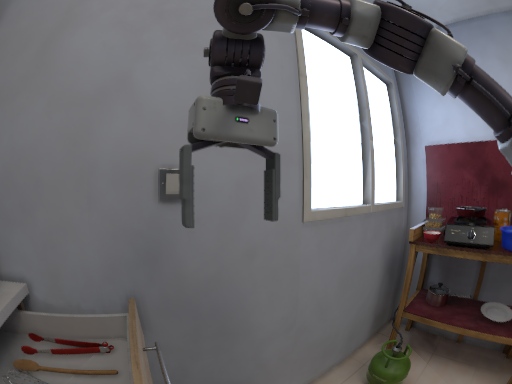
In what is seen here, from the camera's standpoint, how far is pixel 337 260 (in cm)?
94.8

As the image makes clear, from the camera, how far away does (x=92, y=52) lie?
0.414 metres

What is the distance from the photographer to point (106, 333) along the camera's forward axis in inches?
15.50

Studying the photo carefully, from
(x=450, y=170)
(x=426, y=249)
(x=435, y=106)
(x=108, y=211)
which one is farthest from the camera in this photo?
(x=435, y=106)

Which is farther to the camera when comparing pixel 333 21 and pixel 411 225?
pixel 411 225

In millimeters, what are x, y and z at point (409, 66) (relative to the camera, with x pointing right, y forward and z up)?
(212, 207, 173)

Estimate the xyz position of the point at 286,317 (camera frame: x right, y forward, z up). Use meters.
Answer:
(0.129, 0.794, -0.529)

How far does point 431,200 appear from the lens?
4.031 feet

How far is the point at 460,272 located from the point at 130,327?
6.266ft

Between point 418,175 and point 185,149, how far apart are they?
176.8 cm

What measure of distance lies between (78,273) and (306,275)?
83.0 cm

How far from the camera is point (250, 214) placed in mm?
701

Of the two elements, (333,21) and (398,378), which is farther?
(398,378)

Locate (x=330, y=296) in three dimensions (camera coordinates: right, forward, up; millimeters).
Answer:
(370, 937, -519)

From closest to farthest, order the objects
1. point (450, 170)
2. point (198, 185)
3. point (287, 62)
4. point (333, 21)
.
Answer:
point (333, 21) → point (198, 185) → point (287, 62) → point (450, 170)

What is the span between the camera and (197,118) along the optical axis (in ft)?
0.720

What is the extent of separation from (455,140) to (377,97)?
0.691 metres

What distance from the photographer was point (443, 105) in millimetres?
1099

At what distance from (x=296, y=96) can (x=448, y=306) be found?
1600mm

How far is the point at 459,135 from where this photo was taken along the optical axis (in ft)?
3.349

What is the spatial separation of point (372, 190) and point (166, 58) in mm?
1161

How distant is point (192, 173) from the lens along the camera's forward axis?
22.9 centimetres
